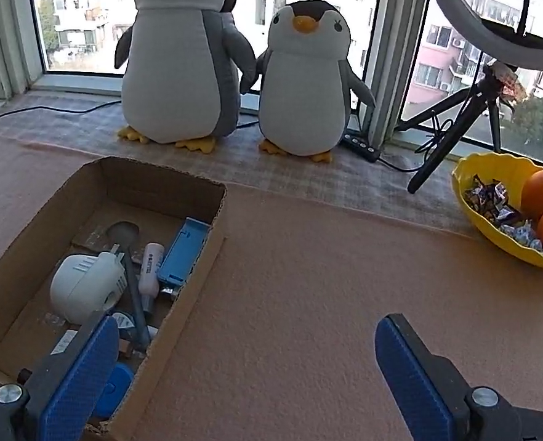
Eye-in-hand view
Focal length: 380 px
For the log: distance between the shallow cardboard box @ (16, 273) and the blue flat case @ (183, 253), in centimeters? About 16.7 cm
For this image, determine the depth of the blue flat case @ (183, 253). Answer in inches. About 14.1 in
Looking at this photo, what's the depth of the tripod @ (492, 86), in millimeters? About 409 mm
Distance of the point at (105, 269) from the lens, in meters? About 0.302 m
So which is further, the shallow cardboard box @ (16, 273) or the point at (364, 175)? The point at (364, 175)
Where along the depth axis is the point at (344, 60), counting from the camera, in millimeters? About 447 mm
